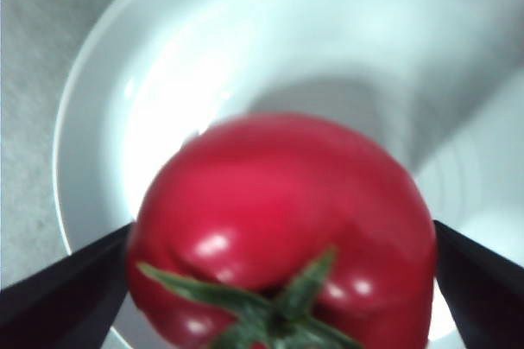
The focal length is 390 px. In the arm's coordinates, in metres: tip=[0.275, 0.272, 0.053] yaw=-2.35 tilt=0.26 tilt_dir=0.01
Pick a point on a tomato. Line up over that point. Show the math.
Tomato: pixel (276, 193)
Where the gripper would land: (286, 233)
Offset right in the image ~ 0.004 m
Offset up in the image ~ 0.027 m
Image right, in the arm's axes = (cos(yaw), sin(yaw)) = (cos(-2.35), sin(-2.35)) = (-0.703, -0.711)
Image up, in the arm's axes = (-sin(yaw), cos(yaw)) = (0.711, -0.703)
Move = offset right * image right + offset up * image up = 0.004 * (-0.703, -0.711) + 0.027 * (0.711, -0.703) = (0.016, -0.022) m
Goal = tip + move = (0.275, 0.272) + (0.016, -0.022) = (0.291, 0.250) m
Length of the move = sqrt(0.016**2 + (-0.022)**2) = 0.027 m
Lined up already (within 0.02 m)? 0.027 >= 0.02, so no
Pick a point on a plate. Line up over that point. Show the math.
Plate: pixel (285, 20)
Where the gripper would land: (286, 233)
Offset right in the image ~ -0.005 m
Offset up in the image ~ 0.067 m
Image right, in the arm's axes = (cos(yaw), sin(yaw)) = (cos(-2.35), sin(-2.35)) = (-0.703, -0.711)
Image up, in the arm's axes = (-sin(yaw), cos(yaw)) = (0.711, -0.703)
Move = offset right * image right + offset up * image up = -0.005 * (-0.703, -0.711) + 0.067 * (0.711, -0.703) = (0.051, -0.044) m
Goal = tip + move = (0.275, 0.272) + (0.051, -0.044) = (0.326, 0.228) m
Length of the move = sqrt(0.051**2 + (-0.044)**2) = 0.067 m
Lined up already (within 0.02 m)? 0.067 >= 0.02, so no
